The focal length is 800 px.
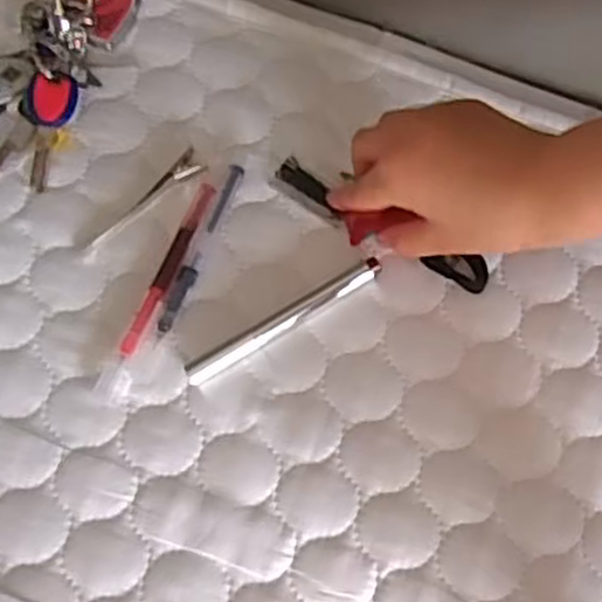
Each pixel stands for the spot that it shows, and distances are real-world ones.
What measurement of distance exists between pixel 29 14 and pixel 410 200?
281 millimetres

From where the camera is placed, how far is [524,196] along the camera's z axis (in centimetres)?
33.7

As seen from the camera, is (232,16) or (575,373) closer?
(575,373)

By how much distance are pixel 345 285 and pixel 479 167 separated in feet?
0.398

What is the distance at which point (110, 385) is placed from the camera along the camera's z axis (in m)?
0.446

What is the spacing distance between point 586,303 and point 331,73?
0.683 feet

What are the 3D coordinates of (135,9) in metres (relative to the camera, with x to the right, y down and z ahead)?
(-0.097, -0.177, 0.526)

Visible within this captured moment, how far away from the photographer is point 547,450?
39.7 centimetres

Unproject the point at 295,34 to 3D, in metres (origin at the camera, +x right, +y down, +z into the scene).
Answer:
(0.000, -0.161, 0.504)

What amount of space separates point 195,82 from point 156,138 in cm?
4.4

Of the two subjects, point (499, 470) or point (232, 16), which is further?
point (232, 16)

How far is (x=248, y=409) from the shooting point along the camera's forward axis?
431 millimetres

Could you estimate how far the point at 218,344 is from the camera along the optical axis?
44.5cm

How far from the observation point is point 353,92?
0.492 meters

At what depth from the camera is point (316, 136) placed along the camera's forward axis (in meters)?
0.485

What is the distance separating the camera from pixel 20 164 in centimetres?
49.9

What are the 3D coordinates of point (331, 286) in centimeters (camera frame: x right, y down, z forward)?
(1.9, -0.7, 44.6)

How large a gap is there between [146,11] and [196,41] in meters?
0.039

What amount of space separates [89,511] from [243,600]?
0.299 ft

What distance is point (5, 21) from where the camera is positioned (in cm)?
53.9
